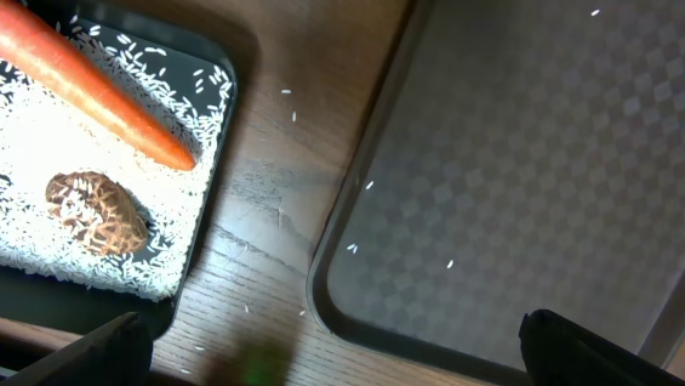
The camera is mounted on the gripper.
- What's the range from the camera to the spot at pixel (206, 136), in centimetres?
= 25.2
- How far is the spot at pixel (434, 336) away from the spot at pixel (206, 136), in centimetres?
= 22.3
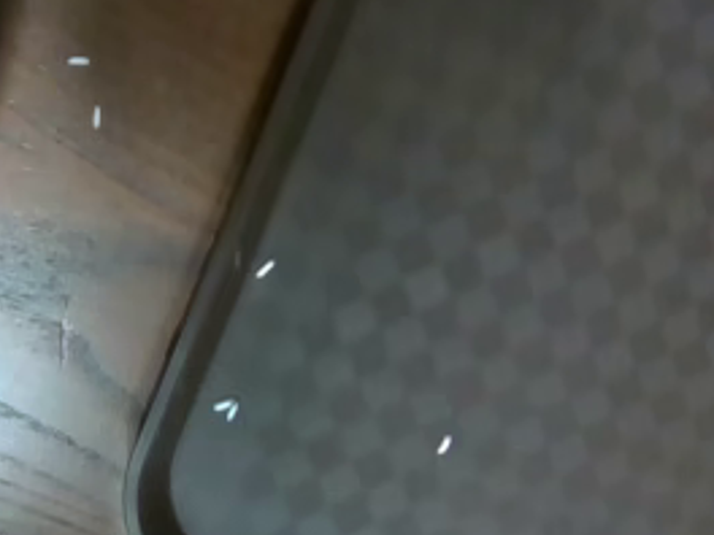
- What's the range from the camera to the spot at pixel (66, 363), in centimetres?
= 26.0
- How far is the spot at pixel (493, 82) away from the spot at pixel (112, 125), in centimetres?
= 11.7
